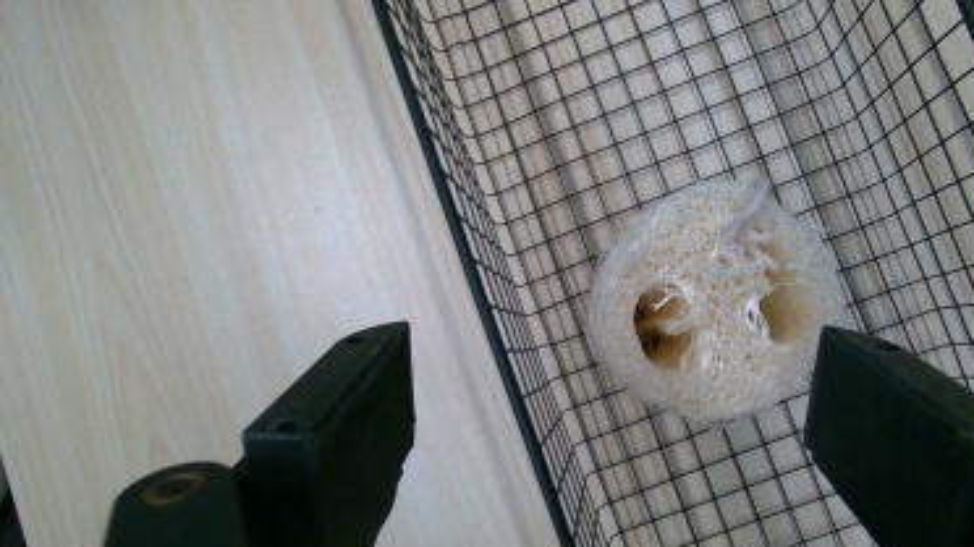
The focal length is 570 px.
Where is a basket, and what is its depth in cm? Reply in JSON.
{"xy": [590, 103], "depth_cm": 23.1}
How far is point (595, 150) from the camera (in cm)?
22.8
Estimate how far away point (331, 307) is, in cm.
23.8
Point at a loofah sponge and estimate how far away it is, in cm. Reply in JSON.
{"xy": [716, 297], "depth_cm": 14.5}
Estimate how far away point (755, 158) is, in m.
0.223
